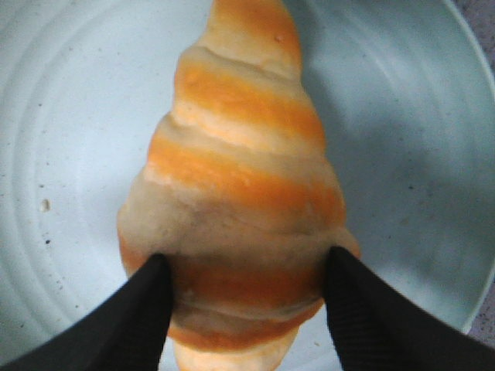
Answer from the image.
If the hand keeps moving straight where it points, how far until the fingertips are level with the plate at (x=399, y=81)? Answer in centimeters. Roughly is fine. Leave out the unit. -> 6
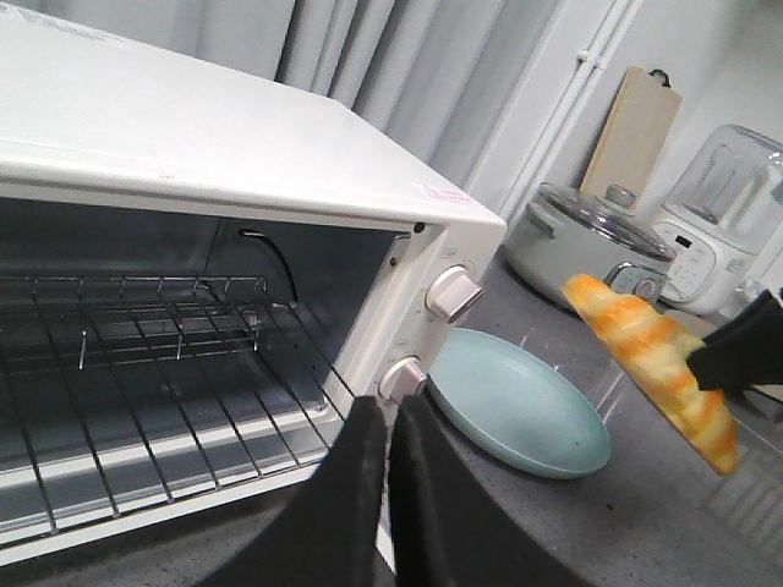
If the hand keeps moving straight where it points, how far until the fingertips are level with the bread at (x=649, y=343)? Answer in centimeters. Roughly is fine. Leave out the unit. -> 25
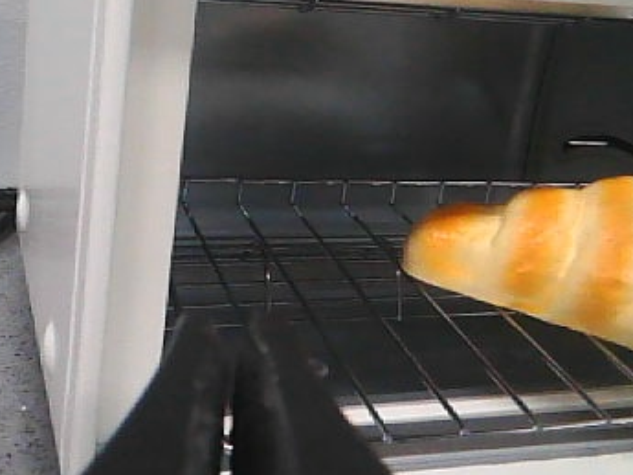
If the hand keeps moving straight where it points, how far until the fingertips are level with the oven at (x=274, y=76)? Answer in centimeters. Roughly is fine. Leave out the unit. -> 39
